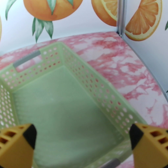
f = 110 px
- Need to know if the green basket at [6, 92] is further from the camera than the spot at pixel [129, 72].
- no
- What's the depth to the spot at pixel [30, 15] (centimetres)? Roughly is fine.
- The spot at pixel [30, 15] sits about 37 centimetres away.
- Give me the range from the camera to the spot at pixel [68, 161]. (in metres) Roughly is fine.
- That's 0.16 metres.
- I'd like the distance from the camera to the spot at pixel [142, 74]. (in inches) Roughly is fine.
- Maybe 11 inches.
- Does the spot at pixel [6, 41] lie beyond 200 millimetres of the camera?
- yes
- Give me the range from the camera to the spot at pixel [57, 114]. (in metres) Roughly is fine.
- Looks like 0.23 metres.
